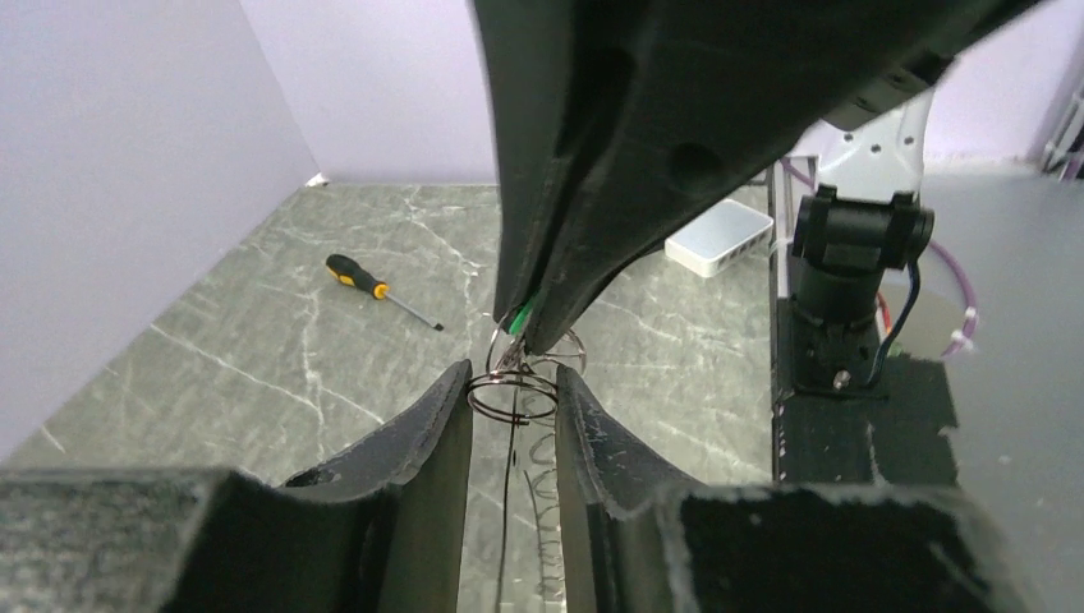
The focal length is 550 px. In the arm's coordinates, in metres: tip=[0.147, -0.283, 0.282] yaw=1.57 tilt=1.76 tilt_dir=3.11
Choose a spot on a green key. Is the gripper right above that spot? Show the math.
Green key: pixel (518, 323)
Spot straight below the gripper: below the image
Gap right in the image: about 0.005 m
Gap up in the image: about -0.008 m, ignoring height (the point only appears above the landing spot because of the viewpoint)
Image right, in the arm's axes = (cos(yaw), sin(yaw)) = (cos(1.57), sin(1.57)) = (0.001, 1.000)
Image up, in the arm's axes = (-sin(yaw), cos(yaw)) = (-1.000, 0.001)
Move = gap right * image right + gap up * image up = 0.005 * (0.001, 1.000) + (-0.008) * (-1.000, 0.001) = (0.008, 0.005) m
New position = tip + move = (0.147, -0.283) + (0.008, 0.005) = (0.155, -0.278) m
Length of the move = sqrt(0.008^2 + 0.005^2) = 0.009 m
Lined up (within 0.02 m)? 0.009 < 0.02, so yes
